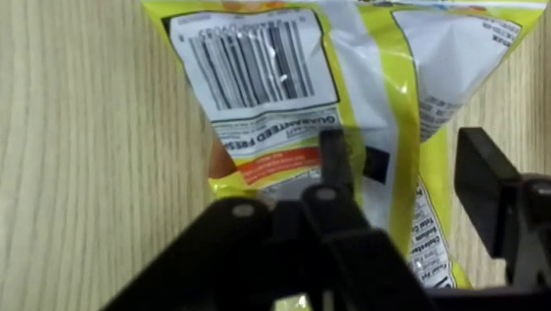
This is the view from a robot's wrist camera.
The distance between the lens and the crinkled yellow snack bag at 370,80 is 15 cm.
Of the two, point 3,129 and point 494,55, the farther is point 3,129.
By my estimate, point 326,150 is 15 cm from the camera.
The difference in camera distance, point 214,89 minus point 496,297, is 7 cm.
The range from the camera to point 198,79 is 16 cm.
